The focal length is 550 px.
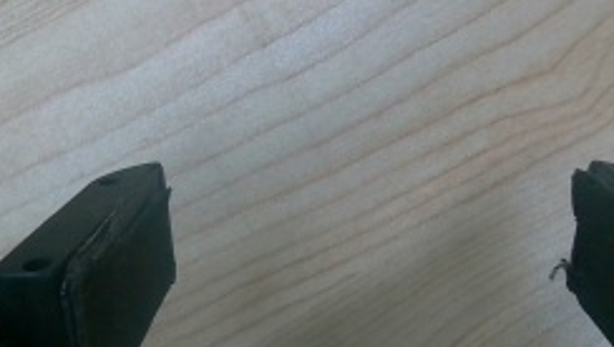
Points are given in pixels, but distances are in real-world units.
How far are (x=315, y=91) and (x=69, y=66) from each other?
0.194 feet

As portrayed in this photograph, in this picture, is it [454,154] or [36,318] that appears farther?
[454,154]

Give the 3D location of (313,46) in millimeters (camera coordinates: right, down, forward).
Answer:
(2, -30, 130)

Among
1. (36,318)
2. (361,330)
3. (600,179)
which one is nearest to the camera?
(36,318)

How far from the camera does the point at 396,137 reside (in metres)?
0.12

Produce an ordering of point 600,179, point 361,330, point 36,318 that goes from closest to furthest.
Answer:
point 36,318 → point 600,179 → point 361,330

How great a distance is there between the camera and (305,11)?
132 mm

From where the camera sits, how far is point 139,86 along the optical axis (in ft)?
0.43

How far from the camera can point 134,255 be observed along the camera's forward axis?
8.6 cm

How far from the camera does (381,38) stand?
0.424 feet

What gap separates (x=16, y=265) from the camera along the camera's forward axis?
70 millimetres

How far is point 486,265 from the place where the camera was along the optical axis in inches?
4.66

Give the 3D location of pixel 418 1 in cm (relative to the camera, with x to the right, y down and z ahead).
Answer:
(2.6, -4.0, 13.0)

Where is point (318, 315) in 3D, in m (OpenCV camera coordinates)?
(0.003, 0.032, 0.120)

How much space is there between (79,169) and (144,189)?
0.148 ft

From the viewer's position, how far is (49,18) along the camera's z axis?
0.450 ft

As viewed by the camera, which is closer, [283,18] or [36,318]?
[36,318]

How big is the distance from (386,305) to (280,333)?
2.4 centimetres

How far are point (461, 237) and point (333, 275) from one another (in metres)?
0.03

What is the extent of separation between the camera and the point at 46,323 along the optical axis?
6.9 centimetres

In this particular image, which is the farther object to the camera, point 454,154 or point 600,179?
point 454,154
